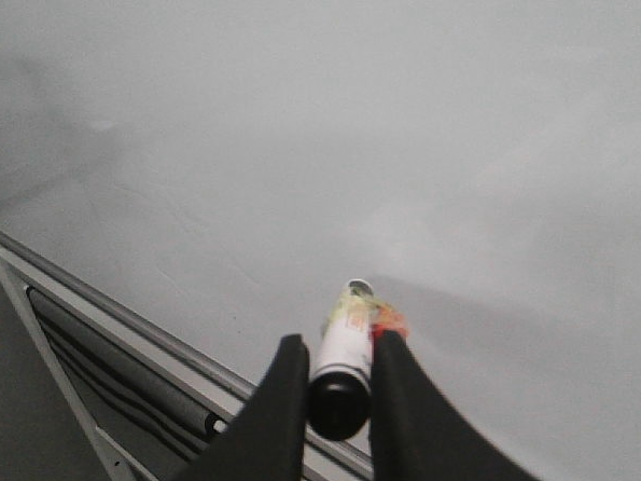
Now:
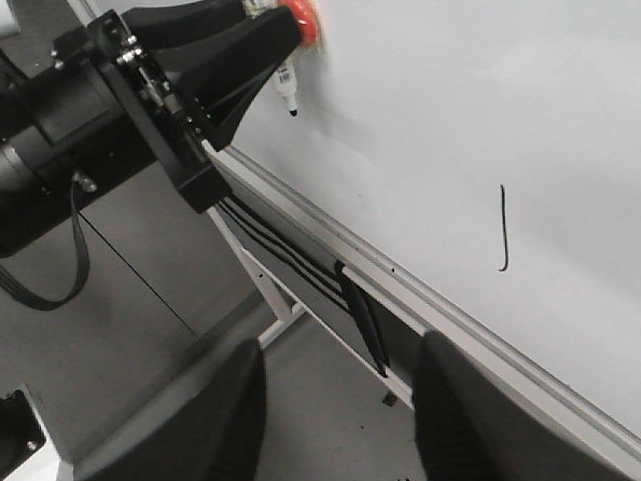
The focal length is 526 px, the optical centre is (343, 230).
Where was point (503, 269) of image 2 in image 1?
hidden
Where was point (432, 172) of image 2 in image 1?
[308, 272]
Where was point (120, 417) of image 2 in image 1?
out of view
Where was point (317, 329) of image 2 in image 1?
out of view
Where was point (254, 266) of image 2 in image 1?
[110, 451]
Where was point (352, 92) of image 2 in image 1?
[228, 199]
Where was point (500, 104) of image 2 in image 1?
[366, 186]
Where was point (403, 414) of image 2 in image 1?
out of view
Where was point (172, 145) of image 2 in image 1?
moved
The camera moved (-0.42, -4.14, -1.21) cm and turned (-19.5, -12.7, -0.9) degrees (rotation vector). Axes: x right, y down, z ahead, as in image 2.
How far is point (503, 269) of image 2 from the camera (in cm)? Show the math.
In image 1: hidden, so can't triangulate
Estimated depth ≈ 29.5 cm
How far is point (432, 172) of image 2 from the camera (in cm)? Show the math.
In image 1: (308, 272)
Lens distortion: small
With the camera's turn undone = (308, 272) rotated by (19.5, 12.7, 0.9) degrees = (428, 89)
Shift in y = 89 − 172 = -83 px
Pixels from centre = 89 − 230 = -141 px
Depth = (focal length × move down − pixels from centre × move ahead) ÷ shift = (526 × (-4.14) − (-141) × (-1.21)) ÷ (-83) = (-2177.64 − 170.61) ÷ (-83) = -2348.25 ÷ (-83) = 28.3 cm
